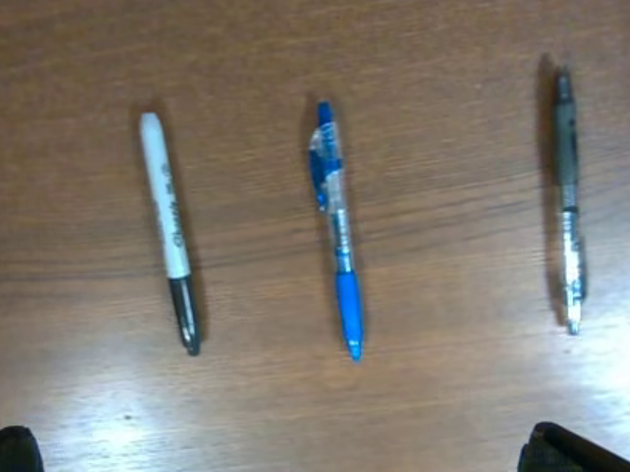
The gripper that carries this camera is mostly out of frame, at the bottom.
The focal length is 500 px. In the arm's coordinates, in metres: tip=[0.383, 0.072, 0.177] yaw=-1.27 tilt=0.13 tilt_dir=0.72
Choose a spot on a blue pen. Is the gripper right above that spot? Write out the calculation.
Blue pen: at (335, 227)
Spot straight below the gripper: (303, 221)
Gap right in the image: about 0.017 m
Gap up in the image: about -0.002 m
Image right, in the arm's axes = (cos(yaw), sin(yaw)) = (cos(-1.27), sin(-1.27)) = (0.296, -0.955)
Image up, in the arm's axes = (-sin(yaw), cos(yaw)) = (0.955, 0.296)
Move = gap right * image right + gap up * image up = 0.017 * (0.296, -0.955) + (-0.002) * (0.955, 0.296) = (0.003, -0.017) m
New position = tip + move = (0.383, 0.072) + (0.003, -0.017) = (0.386, 0.055) m
Length of the move = sqrt(0.003^2 + (-0.017)^2) = 0.017 m
Lined up (within 0.02 m)? 0.017 < 0.02, so yes
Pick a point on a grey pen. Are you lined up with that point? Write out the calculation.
Grey pen: at (570, 196)
Spot straight below the gripper: (303, 221)
Gap right in the image: about 0.137 m
Gap up in the image: about 0.017 m
Image right, in the arm's axes = (cos(yaw), sin(yaw)) = (cos(-1.27), sin(-1.27)) = (0.296, -0.955)
Image up, in the arm's axes = (-sin(yaw), cos(yaw)) = (0.955, 0.296)
Move = gap right * image right + gap up * image up = 0.137 * (0.296, -0.955) + 0.017 * (0.955, 0.296) = (0.057, -0.126) m
New position = tip + move = (0.383, 0.072) + (0.057, -0.126) = (0.440, -0.054) m
Length of the move = sqrt(0.057^2 + (-0.126)^2) = 0.138 m
Lined up (within 0.02 m)? 0.138 >= 0.02, so no
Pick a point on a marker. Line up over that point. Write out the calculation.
Marker: at (170, 227)
Spot straight below the gripper: (303, 221)
Gap right in the image: about -0.070 m
Gap up in the image: about -0.002 m
Image right, in the arm's axes = (cos(yaw), sin(yaw)) = (cos(-1.27), sin(-1.27)) = (0.296, -0.955)
Image up, in the arm's axes = (-sin(yaw), cos(yaw)) = (0.955, 0.296)
Move = gap right * image right + gap up * image up = -0.070 * (0.296, -0.955) + (-0.002) * (0.955, 0.296) = (-0.023, 0.066) m
New position = tip + move = (0.383, 0.072) + (-0.023, 0.066) = (0.360, 0.138) m
Length of the move = sqrt((-0.023)^2 + 0.066^2) = 0.070 m
Lined up to begin with (within 0.02 m)? 0.070 >= 0.02, so no
